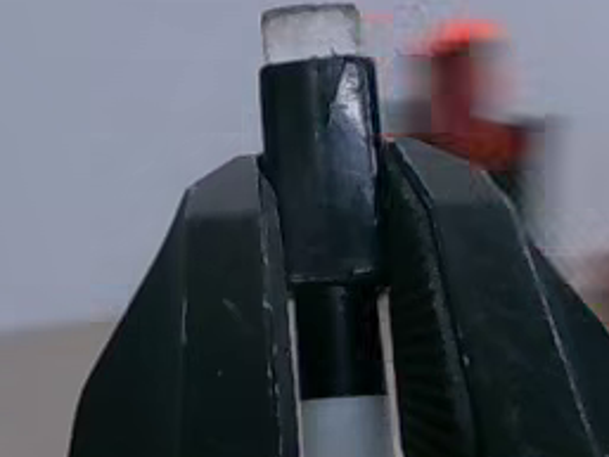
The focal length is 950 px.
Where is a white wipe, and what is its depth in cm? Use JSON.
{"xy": [306, 29], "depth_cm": 10.0}
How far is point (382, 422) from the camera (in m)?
0.093
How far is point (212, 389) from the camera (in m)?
0.064
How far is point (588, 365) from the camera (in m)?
0.066
